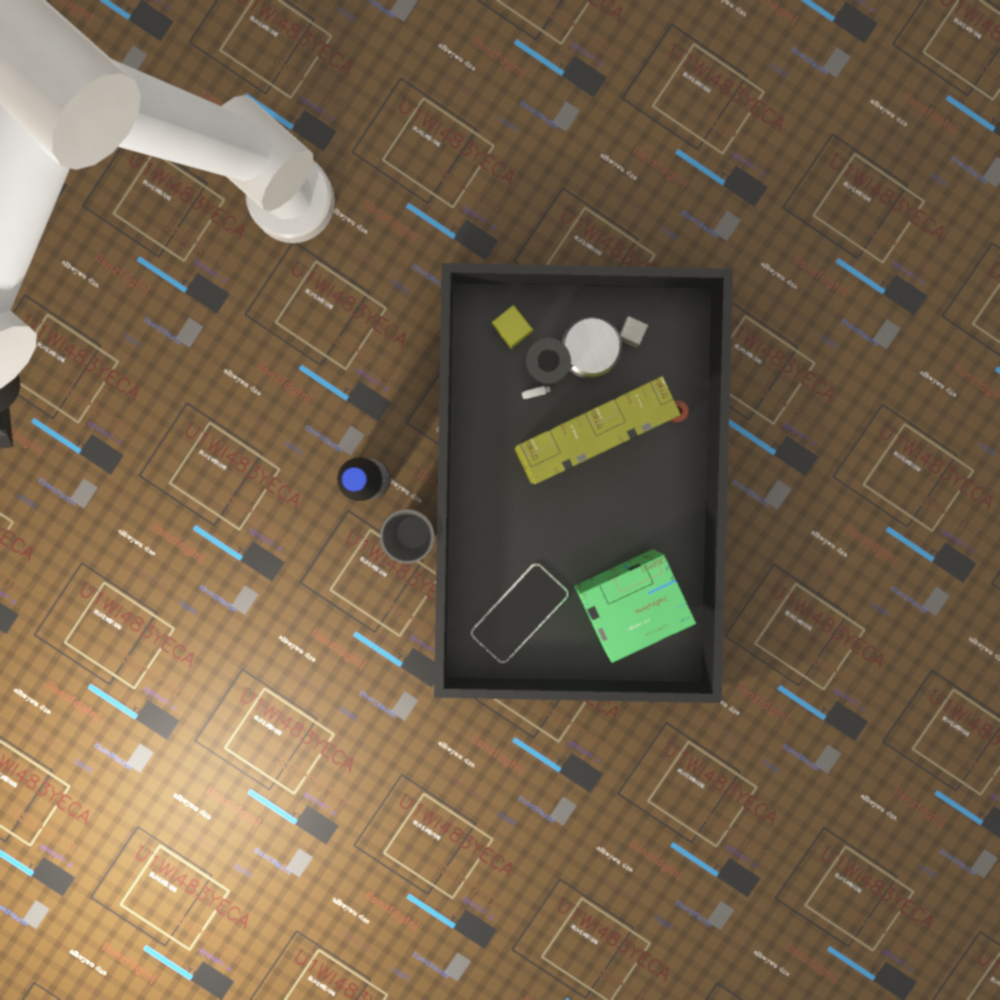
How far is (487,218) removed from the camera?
1298 millimetres

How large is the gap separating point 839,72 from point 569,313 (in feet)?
1.713

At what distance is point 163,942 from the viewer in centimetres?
132.8

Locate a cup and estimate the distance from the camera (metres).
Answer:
(407,536), 1.307 metres

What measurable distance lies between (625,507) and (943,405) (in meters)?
0.488

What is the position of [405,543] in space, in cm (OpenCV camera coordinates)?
(-13.8, 6.4, 130.7)

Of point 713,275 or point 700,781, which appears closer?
point 713,275

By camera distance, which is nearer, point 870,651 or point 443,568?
point 443,568

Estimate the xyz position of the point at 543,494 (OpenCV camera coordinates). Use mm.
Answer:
(64, -8, 1306)

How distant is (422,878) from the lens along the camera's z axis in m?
1.325

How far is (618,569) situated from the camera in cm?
127.2

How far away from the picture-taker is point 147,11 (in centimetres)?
128.8

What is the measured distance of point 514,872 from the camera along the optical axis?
4.348 ft

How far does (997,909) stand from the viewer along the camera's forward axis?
52.29 inches

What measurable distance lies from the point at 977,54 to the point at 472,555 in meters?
1.029

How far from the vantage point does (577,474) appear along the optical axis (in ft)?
4.283

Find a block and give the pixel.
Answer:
(512, 326)

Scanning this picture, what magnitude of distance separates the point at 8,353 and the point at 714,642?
0.921 m
